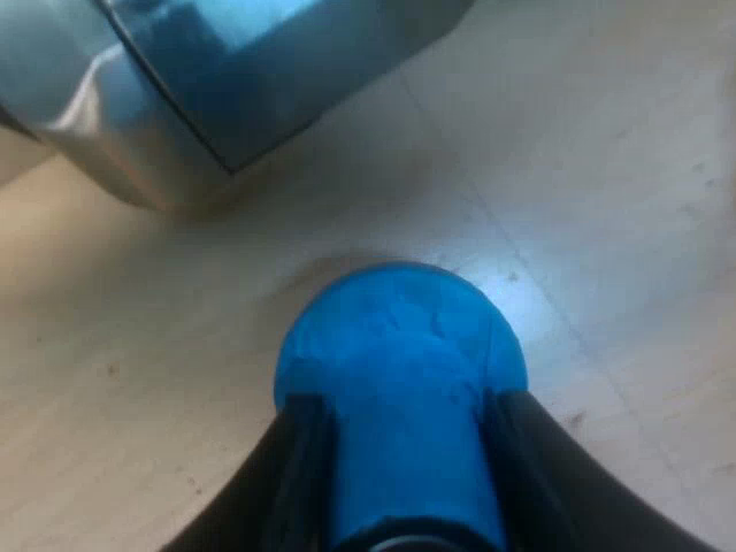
Which is closest to the camera between the point at <416, 447> and the espresso machine at pixel <171, 104>? Answer: point at <416, 447>
how far away is the point at <576, 78> from the camera in this shot
Measure in mm. Digits only. Answer: 170
Check which of the point at <674, 473> and the blue tamper at pixel <400, 334> is farther from the camera. Answer: point at <674, 473>
Tell me how much more distant the point at <97, 275> is than the point at <373, 345>. Measure in mm. Digits only. Answer: 40
I want to know how far the pale wooden desk at pixel <598, 173> is from the camera. Measure in mm. Digits only. Answer: 171
